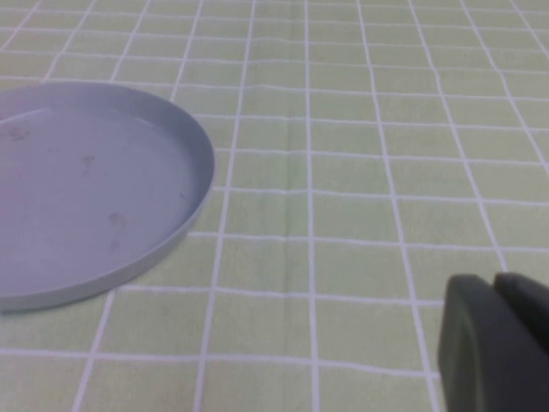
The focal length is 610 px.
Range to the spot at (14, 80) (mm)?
The range from the camera to the spot at (14, 80) is 466 millimetres.
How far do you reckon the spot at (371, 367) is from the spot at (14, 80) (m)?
A string stretched from the spot at (371, 367) to the spot at (14, 80) would measure 0.349 metres.
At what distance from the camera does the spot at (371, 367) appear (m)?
Looking through the camera, the spot at (371, 367) is about 0.280 metres away.
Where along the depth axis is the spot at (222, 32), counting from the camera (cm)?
The depth of the spot at (222, 32) is 54.2 centimetres.
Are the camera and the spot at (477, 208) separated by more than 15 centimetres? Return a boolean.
True
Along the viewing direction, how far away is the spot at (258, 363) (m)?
Seen from the camera, the spot at (258, 363) lies at a depth of 0.276 metres.
